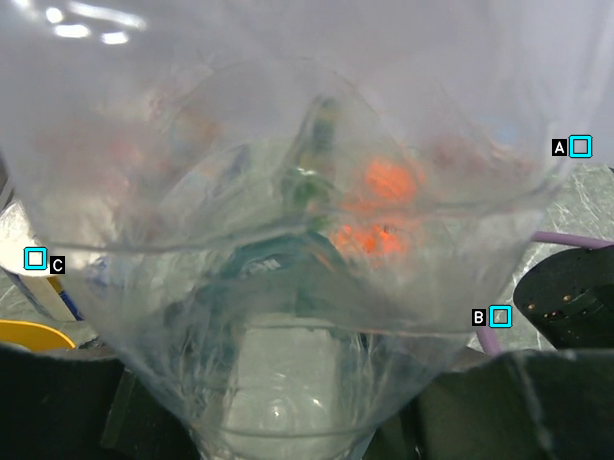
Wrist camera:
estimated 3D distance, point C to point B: 21.9 in
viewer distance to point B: 20.5 in
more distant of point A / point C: point A
